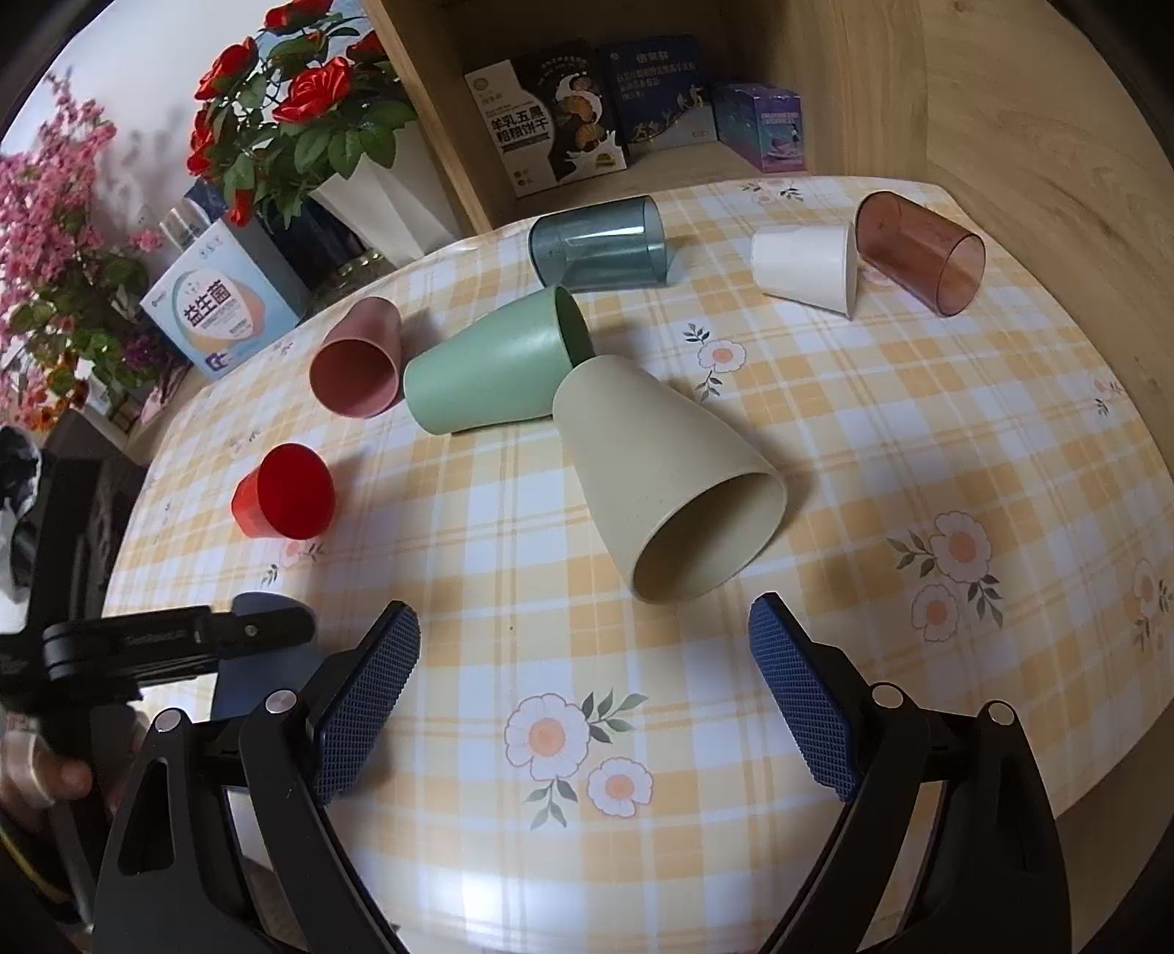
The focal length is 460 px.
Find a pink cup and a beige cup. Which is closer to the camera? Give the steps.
Pink cup: at (356, 362), depth ~ 33.7 cm
Beige cup: at (682, 501), depth ~ 13.9 cm
Comparison: 13.9 < 33.7
Answer: beige cup
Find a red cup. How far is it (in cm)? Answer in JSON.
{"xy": [287, 494], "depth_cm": 25.8}
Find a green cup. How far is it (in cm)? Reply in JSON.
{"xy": [503, 369], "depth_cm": 22.9}
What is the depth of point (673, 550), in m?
0.196
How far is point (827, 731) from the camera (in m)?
0.069
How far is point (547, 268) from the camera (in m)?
0.316
